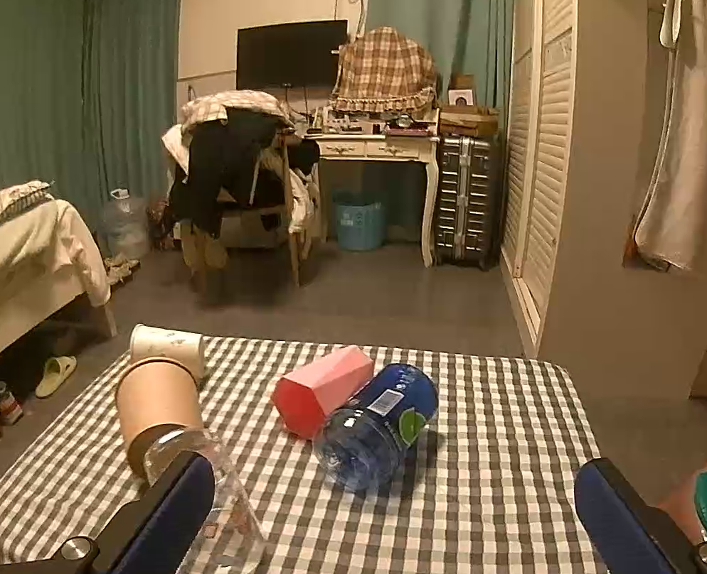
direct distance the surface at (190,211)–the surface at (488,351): 1.33 metres
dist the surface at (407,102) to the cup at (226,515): 2.44 metres
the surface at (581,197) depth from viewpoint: 1.04 metres
